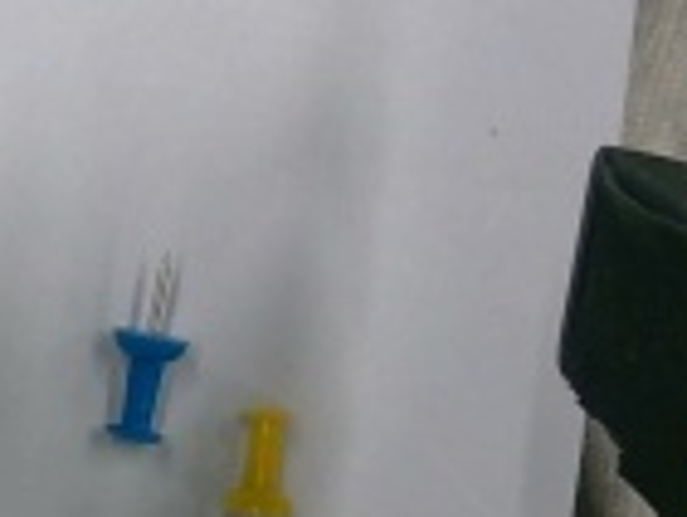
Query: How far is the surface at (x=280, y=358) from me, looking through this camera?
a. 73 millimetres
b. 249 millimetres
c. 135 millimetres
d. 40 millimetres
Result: c
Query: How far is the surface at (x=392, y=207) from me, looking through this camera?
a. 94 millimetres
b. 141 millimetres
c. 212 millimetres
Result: b
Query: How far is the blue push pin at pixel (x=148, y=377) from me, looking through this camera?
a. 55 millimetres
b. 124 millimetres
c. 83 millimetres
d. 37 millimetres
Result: b
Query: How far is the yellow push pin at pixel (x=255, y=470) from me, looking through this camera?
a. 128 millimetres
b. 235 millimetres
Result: a
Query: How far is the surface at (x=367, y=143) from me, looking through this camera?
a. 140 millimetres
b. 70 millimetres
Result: a
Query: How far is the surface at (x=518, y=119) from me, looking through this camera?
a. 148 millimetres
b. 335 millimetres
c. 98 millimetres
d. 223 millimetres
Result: a
